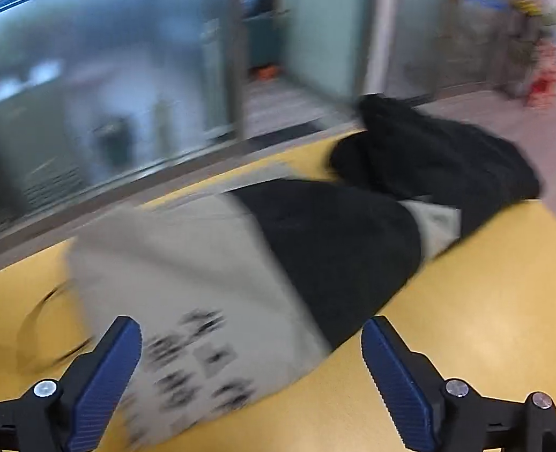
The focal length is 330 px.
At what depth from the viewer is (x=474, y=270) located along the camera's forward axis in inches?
17.01

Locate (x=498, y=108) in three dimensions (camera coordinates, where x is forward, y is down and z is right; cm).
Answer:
(292.4, -130.8, 248.1)

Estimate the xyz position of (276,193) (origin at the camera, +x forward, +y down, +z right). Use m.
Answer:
(0.426, -0.042, -0.001)

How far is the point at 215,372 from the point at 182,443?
0.265ft

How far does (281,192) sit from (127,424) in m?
0.327

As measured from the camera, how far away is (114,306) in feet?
1.040

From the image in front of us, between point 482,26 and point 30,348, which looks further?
point 482,26

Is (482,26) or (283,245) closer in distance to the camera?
(283,245)

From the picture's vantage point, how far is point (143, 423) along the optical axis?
258 mm

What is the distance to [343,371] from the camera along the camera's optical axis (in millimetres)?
323

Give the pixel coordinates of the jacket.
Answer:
[214, 286]

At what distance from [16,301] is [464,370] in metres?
0.578

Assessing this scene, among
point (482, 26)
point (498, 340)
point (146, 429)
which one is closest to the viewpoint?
point (146, 429)

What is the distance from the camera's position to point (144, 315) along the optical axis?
31.6 centimetres

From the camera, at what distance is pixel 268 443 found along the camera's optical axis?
26.5 centimetres

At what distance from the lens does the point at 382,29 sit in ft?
6.617

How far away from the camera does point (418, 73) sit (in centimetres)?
252.0

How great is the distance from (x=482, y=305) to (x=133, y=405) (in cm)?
44.8
